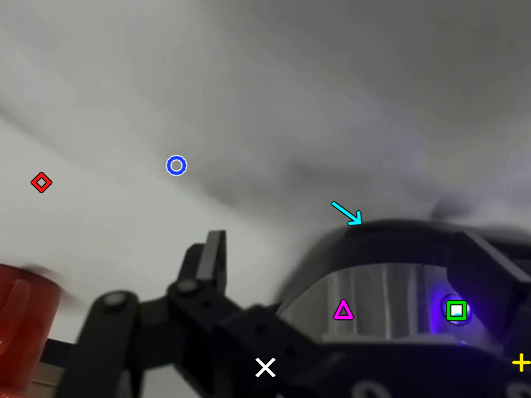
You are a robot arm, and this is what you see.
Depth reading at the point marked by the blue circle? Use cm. 16.3
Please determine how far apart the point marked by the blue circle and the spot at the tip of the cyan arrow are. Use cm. 8.5
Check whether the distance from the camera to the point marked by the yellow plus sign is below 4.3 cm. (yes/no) No
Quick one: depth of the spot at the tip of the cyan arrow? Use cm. 18.6
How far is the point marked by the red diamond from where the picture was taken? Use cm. 18.4
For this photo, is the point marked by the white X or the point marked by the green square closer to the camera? point marked by the white X
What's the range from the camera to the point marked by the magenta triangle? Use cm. 15.8
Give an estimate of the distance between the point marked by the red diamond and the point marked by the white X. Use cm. 15.1
